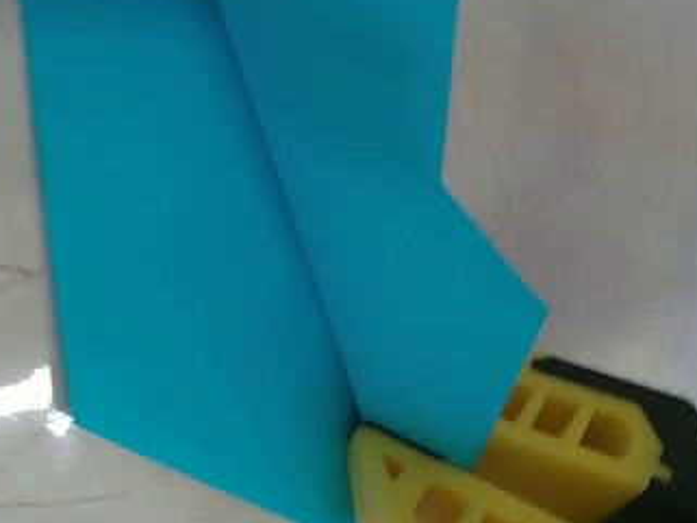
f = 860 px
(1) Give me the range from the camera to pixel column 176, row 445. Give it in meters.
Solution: I'd estimate 0.164m.
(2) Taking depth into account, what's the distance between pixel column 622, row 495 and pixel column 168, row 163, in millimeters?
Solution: approx 114mm
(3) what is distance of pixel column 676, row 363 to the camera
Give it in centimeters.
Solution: Close to 35.2cm.
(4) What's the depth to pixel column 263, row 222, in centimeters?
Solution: It's 16.3cm away.
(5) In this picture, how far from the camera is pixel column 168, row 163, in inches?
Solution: Somewhere near 5.7in.
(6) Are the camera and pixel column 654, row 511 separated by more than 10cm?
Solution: yes
